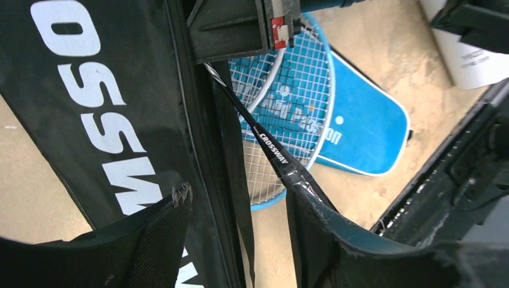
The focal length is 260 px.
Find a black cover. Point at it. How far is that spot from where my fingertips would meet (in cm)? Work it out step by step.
Where the fingertips would meet: pixel (244, 190), depth ≈ 14.8 cm
Black cover: pixel (107, 93), depth ≈ 22.8 cm
Forward = object depth - fingertip depth = 22.8 - 14.8 = 8.0 cm
Right of the fingertips ≈ -12.7 cm
Down from the fingertips ≈ -7.3 cm
Total distance = √(forward² + right² + down²) = √(8.0² + (-12.7)² + (-7.3)²) = 16.7 cm
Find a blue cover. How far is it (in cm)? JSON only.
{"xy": [368, 129], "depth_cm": 31.7}
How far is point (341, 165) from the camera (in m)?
0.313
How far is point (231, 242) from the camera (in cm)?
25.6
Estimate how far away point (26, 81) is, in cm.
22.2
